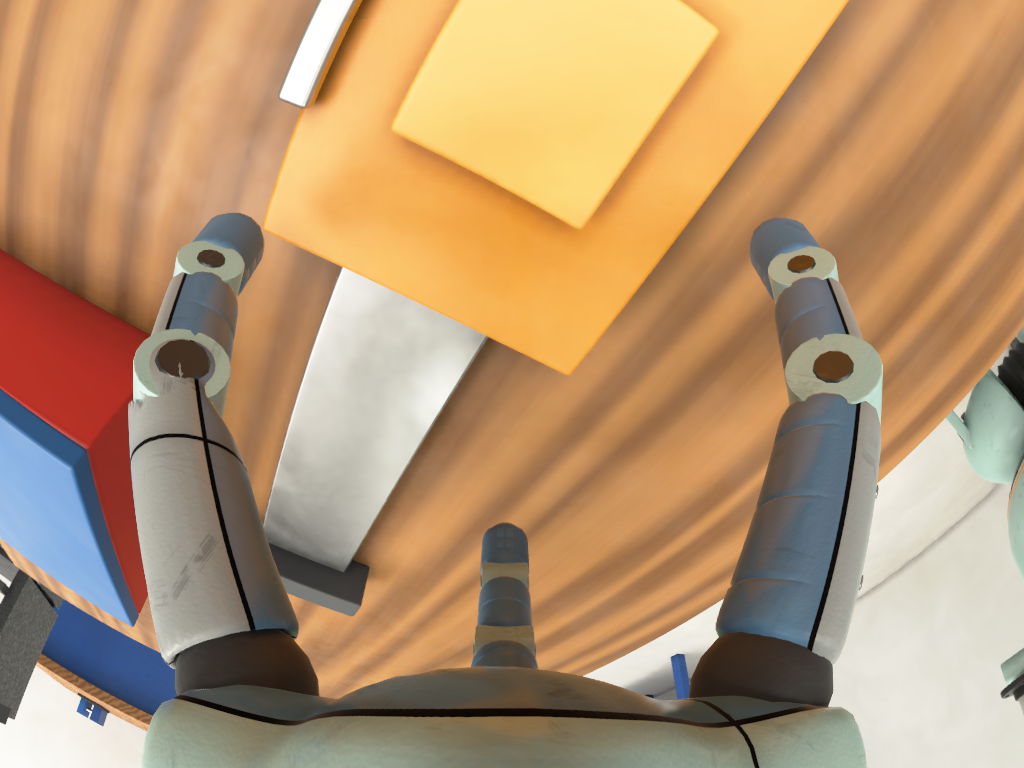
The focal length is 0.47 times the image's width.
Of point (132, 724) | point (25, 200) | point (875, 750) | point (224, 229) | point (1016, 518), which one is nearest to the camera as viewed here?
point (224, 229)

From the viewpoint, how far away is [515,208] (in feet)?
0.441

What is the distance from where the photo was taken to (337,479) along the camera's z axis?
0.807 feet

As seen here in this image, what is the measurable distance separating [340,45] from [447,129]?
4.3 cm

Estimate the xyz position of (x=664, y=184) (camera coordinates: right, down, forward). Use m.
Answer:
(0.045, -0.059, 0.128)

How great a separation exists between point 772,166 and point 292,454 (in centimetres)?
26.5

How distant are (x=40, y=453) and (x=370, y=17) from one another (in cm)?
21.2

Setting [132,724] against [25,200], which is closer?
[25,200]

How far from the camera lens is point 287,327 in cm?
20.4

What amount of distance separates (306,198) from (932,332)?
1.013 feet

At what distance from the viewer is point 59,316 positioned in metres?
0.172

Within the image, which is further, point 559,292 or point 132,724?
point 132,724

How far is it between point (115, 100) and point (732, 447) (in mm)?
356

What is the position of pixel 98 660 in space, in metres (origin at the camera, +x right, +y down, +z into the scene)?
(-2.179, 1.457, 1.538)

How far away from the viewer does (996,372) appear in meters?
1.126

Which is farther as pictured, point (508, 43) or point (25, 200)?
point (25, 200)

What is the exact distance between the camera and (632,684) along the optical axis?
2.653m

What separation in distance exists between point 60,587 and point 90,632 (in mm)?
2133

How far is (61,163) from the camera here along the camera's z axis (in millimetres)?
144

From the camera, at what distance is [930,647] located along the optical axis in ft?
4.976

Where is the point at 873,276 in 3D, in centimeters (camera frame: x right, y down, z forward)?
(17.3, -5.2, 18.0)

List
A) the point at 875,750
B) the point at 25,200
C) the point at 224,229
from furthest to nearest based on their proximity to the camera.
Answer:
the point at 875,750
the point at 25,200
the point at 224,229

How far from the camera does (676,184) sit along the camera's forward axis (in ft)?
0.419
